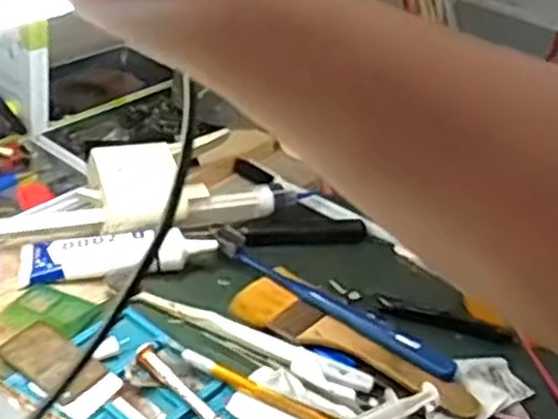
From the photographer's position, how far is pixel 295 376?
48.8cm

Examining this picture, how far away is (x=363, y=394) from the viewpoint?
1.624 ft

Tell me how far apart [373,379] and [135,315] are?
156 mm

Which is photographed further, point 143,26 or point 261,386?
point 261,386

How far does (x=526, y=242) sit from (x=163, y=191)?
361 millimetres

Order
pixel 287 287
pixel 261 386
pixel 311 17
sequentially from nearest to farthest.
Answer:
1. pixel 311 17
2. pixel 261 386
3. pixel 287 287

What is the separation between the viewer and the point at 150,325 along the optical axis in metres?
0.505

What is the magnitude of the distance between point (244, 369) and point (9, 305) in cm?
15.9

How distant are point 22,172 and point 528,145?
500 millimetres

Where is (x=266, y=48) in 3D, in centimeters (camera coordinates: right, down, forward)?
(-0.4, -4.5, 22.1)

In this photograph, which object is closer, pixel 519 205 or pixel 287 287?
pixel 519 205

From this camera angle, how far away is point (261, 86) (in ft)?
0.759

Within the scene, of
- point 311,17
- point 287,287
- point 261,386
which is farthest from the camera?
point 287,287

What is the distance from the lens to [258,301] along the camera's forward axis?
0.535m

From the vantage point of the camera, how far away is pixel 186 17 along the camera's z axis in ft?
0.723

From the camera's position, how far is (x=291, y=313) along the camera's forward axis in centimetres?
53.5

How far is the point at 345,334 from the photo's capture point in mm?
523

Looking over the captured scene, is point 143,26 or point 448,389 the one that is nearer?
point 143,26

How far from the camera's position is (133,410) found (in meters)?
0.449

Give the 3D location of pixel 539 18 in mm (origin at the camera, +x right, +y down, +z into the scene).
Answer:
(403, -300, 1300)

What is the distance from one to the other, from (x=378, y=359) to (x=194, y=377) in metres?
0.118

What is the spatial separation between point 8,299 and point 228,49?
353mm

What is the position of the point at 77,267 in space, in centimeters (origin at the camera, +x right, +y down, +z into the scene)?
(-13.9, 4.0, 53.2)
